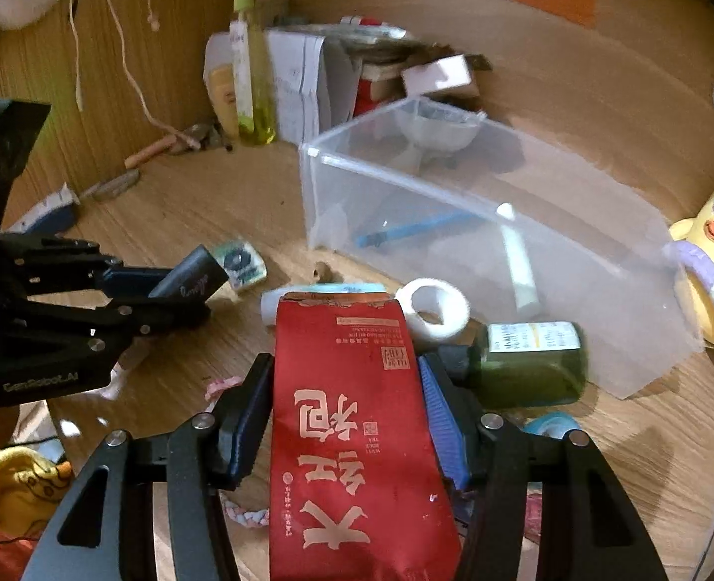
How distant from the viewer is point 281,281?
195mm

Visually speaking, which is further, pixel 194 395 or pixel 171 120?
pixel 171 120

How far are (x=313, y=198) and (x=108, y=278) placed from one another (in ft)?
0.427

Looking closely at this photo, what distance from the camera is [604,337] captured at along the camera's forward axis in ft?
0.412

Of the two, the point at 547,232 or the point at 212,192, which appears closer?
the point at 547,232

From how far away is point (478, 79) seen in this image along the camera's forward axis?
0.947ft

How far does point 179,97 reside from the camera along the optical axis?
1.053 ft

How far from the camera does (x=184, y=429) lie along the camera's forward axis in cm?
6.8

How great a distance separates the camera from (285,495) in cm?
7.2

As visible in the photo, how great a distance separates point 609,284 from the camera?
4.21 inches

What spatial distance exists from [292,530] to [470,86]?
36.6 centimetres

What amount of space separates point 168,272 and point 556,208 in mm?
310

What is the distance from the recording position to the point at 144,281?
14.2cm

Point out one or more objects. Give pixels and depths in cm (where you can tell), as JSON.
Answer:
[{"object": "green bottle", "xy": [533, 361], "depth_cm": 11.5}, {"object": "white stick", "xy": [518, 264], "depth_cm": 13.5}, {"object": "red packet", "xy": [351, 428], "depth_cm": 9.2}, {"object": "clear bin", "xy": [450, 214]}, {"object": "white ring", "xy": [433, 311]}, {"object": "blue pen", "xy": [410, 231], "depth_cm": 16.1}]

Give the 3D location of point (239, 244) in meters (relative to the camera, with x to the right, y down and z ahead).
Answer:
(-0.080, -0.031, 0.197)

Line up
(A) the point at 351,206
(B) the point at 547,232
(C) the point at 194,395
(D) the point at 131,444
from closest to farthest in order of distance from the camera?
(D) the point at 131,444
(B) the point at 547,232
(C) the point at 194,395
(A) the point at 351,206

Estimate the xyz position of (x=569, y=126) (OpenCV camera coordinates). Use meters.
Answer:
(0.251, -0.188, 0.259)

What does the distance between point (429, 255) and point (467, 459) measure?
119 millimetres
